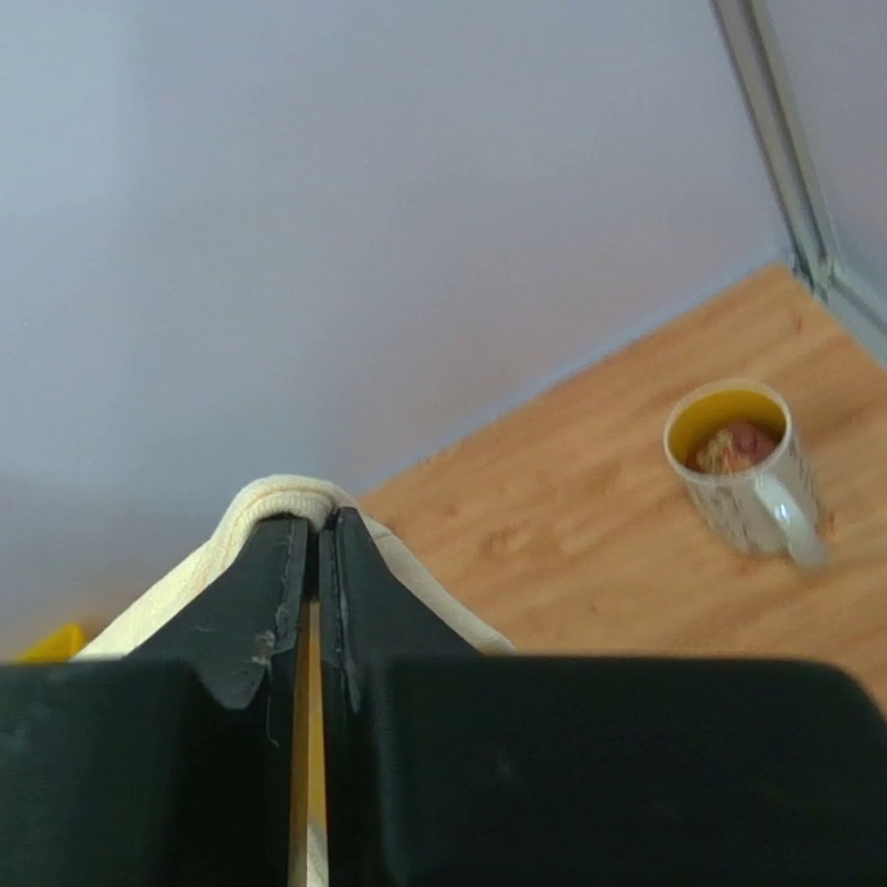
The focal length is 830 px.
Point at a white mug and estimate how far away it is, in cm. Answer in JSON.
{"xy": [762, 512], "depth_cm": 59.4}
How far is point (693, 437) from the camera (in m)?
0.651
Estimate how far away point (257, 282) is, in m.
0.763
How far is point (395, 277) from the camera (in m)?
0.782
